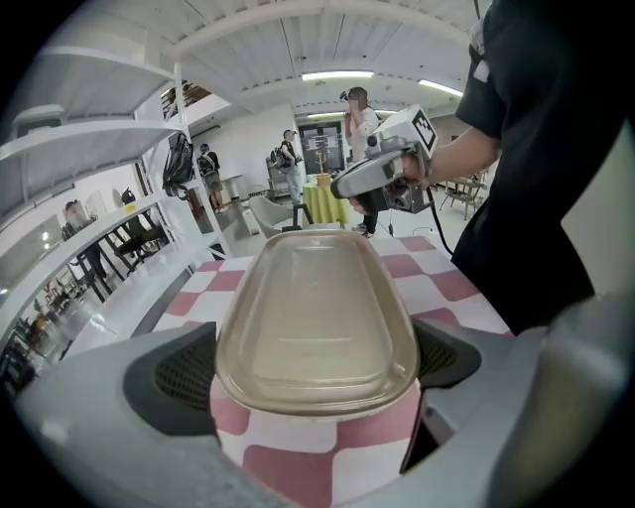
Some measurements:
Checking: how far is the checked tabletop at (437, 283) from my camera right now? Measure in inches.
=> Estimated at 8.6 inches.
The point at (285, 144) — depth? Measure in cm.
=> Estimated at 286.3 centimetres.
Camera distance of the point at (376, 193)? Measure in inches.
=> 9.1 inches.
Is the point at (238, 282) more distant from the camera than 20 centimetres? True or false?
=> True
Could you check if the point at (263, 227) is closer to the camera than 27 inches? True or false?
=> False
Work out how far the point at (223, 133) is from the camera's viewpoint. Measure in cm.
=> The camera is 339.5 centimetres from the point at (223, 133).
